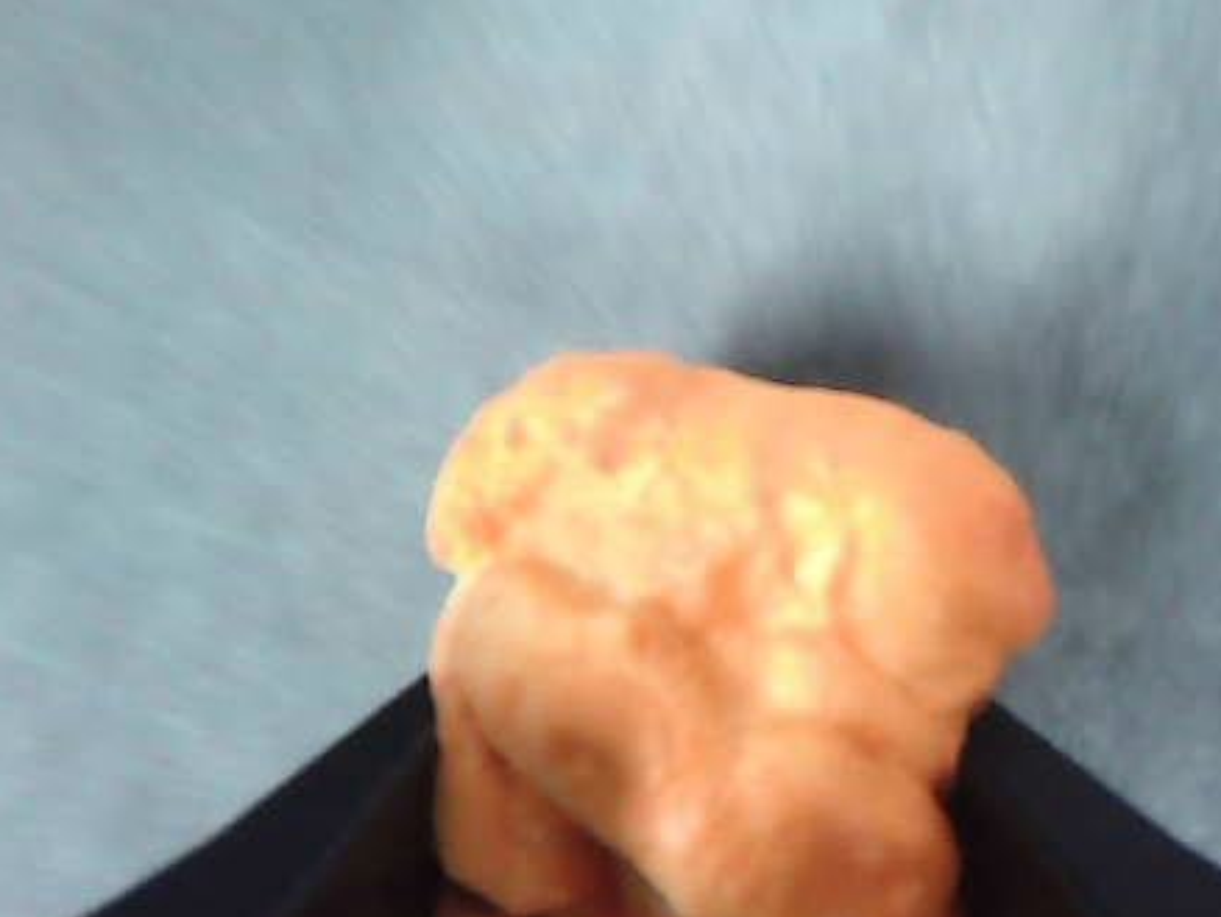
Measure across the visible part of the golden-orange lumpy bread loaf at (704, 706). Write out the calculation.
True span: about 4.1 cm
Endpoints: (439, 706), (977, 706)
Apparent span = 977 - 439 = 538 px
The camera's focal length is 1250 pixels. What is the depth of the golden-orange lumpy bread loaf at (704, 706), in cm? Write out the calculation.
Distance = focal length * true span / apparent span = 1250 * 4.1 / 538 = 9.5 cm
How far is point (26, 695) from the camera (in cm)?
16.9
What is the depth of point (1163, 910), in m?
0.08
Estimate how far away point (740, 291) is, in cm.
16.0
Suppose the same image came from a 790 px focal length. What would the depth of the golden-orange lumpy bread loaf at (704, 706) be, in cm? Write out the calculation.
Distance = focal length * true span / apparent span = 790 * 4.1 / 538 = 6.0 cm
